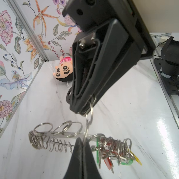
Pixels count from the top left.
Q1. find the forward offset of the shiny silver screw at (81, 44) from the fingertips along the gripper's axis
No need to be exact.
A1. 6 cm

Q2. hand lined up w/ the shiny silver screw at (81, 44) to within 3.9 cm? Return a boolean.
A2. False

